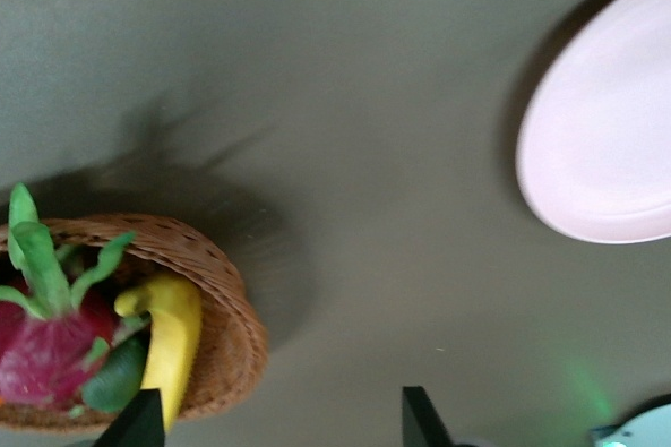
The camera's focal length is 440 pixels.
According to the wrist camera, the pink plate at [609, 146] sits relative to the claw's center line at 11 centimeters up.
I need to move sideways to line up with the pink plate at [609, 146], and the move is 22 centimeters to the right.
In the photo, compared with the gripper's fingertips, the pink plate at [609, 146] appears higher.
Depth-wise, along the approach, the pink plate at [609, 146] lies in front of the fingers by 15 centimeters.
